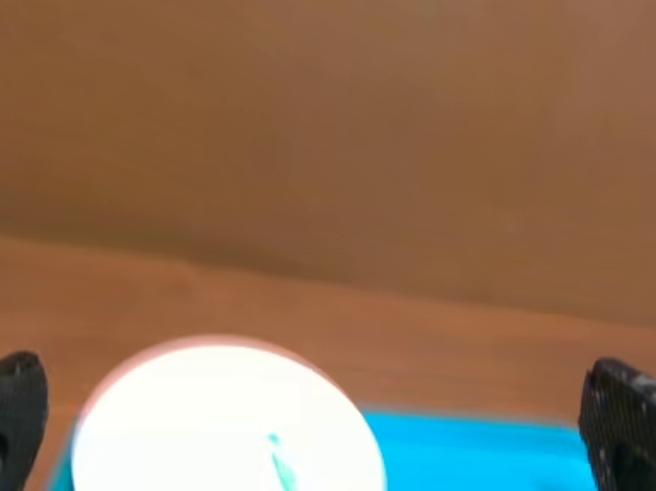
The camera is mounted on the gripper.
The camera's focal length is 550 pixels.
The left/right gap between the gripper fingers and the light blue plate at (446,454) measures 4 inches to the right.
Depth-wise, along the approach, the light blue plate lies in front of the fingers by 8 inches.
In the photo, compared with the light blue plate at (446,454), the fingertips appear higher.
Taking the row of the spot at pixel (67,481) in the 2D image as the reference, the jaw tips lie above it.
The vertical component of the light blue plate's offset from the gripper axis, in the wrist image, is 11 inches down.
